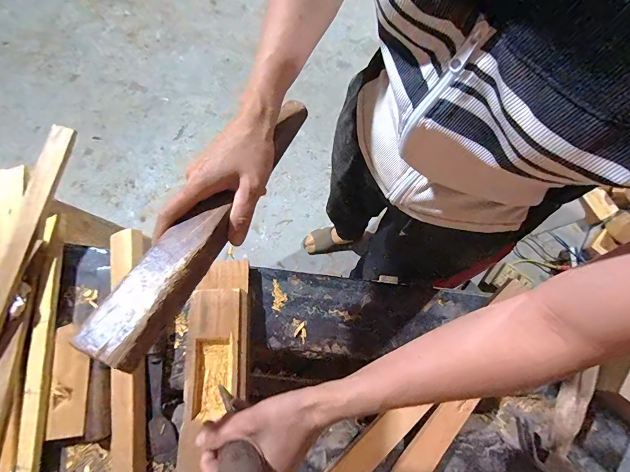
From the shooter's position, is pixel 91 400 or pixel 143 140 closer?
pixel 91 400

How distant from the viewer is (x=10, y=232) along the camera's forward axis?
51.8 cm

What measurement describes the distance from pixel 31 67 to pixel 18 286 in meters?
1.360

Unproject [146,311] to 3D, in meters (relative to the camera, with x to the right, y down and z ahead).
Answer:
(-0.129, 0.058, 0.242)

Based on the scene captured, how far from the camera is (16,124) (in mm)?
1265

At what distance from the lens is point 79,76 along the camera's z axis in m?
1.381

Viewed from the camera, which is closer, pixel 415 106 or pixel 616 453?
pixel 415 106

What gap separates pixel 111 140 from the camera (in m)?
1.315

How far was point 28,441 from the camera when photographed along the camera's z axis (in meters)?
0.454

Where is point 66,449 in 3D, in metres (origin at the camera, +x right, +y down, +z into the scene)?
(-0.366, 0.315, 0.468)

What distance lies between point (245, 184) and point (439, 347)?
0.231 m

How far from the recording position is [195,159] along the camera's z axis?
1.338 meters

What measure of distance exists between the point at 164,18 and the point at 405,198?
170.5 centimetres

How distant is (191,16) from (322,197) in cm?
110.5

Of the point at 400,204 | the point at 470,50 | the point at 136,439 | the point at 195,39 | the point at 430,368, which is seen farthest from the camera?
the point at 195,39

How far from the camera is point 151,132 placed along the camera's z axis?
52.53 inches

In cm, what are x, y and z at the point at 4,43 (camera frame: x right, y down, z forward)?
(-136.0, -84.6, 139.0)

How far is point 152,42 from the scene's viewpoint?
145.8 cm

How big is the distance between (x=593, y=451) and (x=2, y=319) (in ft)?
3.114

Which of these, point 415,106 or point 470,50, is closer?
point 470,50

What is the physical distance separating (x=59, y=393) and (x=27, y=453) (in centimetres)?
8.0

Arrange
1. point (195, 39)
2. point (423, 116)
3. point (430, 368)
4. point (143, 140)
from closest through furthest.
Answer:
point (423, 116), point (430, 368), point (143, 140), point (195, 39)

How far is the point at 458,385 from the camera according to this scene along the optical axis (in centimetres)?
26.9
